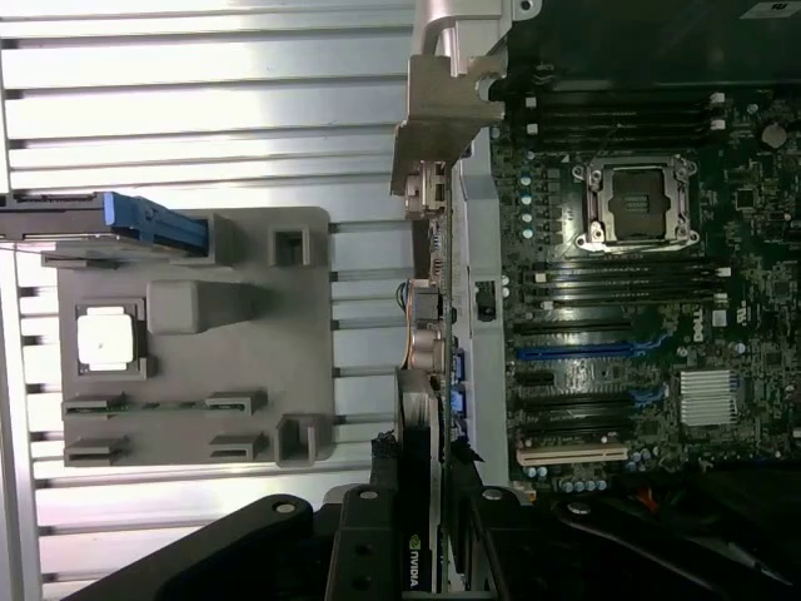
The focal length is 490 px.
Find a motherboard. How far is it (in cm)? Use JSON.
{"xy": [652, 203], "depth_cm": 39.1}
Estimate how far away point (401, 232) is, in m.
0.408
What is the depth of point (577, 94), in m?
0.386
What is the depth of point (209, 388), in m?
0.402
